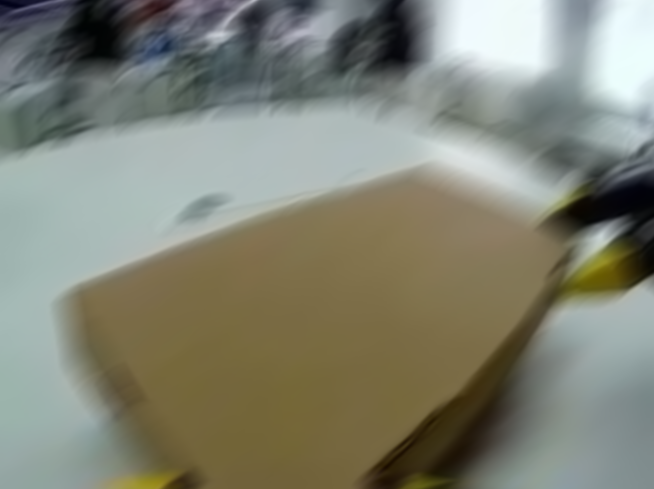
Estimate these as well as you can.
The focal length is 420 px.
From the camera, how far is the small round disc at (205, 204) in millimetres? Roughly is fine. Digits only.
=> 489
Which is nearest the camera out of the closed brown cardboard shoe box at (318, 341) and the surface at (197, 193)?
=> closed brown cardboard shoe box at (318, 341)
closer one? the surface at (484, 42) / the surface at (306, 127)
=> surface at (306, 127)
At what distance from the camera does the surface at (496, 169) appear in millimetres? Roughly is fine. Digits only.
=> 733
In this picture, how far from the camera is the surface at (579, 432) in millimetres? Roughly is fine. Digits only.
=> 223
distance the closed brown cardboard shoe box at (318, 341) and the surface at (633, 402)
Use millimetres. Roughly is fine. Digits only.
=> 277
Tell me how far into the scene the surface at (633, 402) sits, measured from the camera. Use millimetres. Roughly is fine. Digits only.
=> 245
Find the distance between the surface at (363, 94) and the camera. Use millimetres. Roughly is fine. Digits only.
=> 3131
